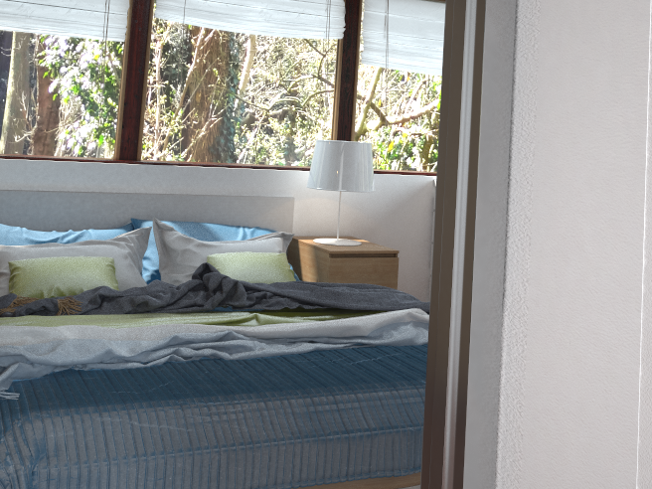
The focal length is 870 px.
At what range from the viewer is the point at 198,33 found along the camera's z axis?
5.09 metres

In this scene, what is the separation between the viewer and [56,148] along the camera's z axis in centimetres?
486

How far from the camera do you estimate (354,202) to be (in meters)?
5.53

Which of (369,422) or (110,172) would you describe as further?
(110,172)

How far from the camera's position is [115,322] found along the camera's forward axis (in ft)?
11.4

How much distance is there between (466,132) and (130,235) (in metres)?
3.66

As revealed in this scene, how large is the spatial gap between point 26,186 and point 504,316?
159 inches

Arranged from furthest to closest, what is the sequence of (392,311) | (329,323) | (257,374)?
(392,311)
(329,323)
(257,374)

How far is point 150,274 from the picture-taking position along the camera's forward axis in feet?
15.3

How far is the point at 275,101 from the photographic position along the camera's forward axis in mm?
5358

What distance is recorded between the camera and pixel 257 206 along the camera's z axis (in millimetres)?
5218

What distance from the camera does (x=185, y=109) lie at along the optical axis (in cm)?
513

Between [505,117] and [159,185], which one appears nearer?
[505,117]

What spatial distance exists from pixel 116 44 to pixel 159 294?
1820 millimetres

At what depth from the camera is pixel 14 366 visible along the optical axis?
2900 millimetres

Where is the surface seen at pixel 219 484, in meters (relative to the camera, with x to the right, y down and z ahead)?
(-0.31, 0.68, 2.75)

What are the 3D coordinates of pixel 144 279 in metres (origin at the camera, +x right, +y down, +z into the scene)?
(-0.93, 0.17, 4.64)

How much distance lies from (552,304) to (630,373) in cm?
13

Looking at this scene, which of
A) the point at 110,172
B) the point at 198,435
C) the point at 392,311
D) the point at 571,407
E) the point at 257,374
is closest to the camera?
the point at 571,407

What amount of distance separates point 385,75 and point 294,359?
2750 mm

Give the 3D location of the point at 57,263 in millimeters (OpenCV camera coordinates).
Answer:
(-1213, 76, 4081)

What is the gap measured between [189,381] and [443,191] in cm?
207

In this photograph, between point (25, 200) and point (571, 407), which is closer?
point (571, 407)
